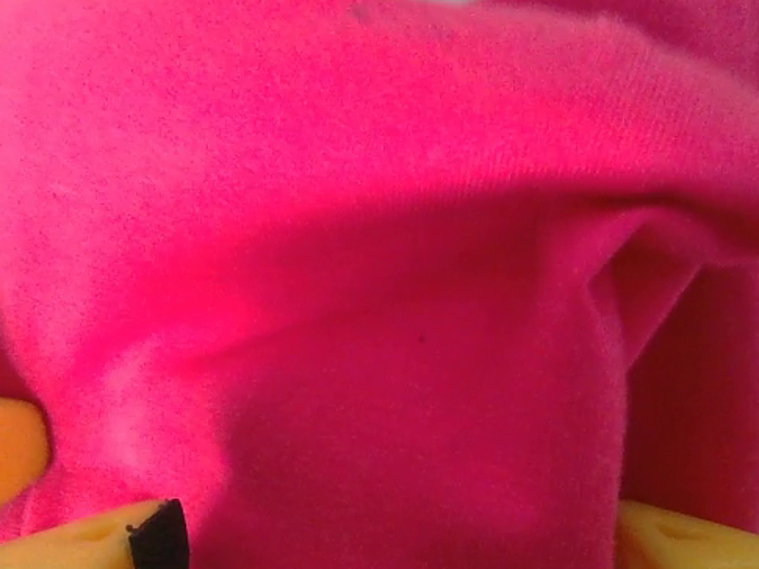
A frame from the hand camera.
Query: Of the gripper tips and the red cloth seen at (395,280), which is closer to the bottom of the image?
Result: the gripper tips
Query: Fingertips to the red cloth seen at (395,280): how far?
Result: approx. 0.039 m
